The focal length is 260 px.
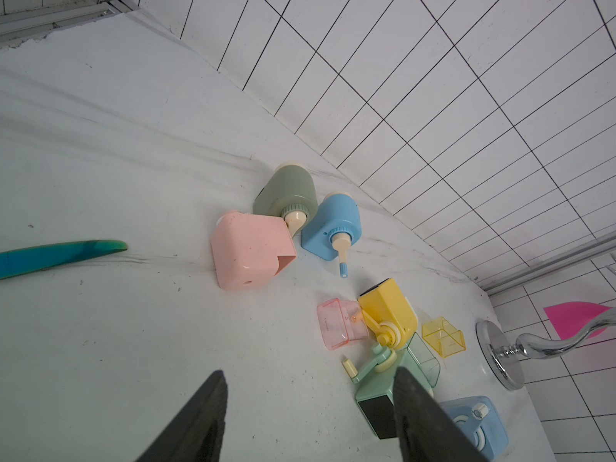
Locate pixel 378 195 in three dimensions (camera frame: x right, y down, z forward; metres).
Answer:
(0.181, -0.084, 0.674)

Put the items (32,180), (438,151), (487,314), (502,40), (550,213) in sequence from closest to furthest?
(32,180), (502,40), (438,151), (550,213), (487,314)

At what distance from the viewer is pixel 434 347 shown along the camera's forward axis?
477 millimetres

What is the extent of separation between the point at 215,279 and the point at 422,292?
46.5cm

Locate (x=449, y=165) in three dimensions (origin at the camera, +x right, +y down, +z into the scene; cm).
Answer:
(32.2, -14.1, 60.8)

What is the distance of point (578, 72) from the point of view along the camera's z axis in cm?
47.7

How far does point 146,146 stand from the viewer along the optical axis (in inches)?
11.37

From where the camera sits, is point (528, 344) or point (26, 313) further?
point (528, 344)

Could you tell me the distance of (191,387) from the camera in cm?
20.6

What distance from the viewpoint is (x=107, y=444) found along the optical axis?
0.529 feet

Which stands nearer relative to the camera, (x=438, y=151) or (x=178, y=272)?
(x=178, y=272)

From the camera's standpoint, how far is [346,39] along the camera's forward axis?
1.526 feet

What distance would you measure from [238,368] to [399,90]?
0.52 m

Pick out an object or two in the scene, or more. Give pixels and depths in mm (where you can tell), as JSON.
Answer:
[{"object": "pink pencil sharpener", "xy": [251, 250], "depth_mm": 248}, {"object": "teal utensil", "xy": [20, 262], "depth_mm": 172}, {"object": "clear pink tray", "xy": [340, 323]}]

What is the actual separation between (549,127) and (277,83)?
553mm

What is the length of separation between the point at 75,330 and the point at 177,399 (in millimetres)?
86

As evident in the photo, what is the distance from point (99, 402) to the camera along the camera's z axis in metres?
0.17

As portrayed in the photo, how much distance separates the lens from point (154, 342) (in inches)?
8.03
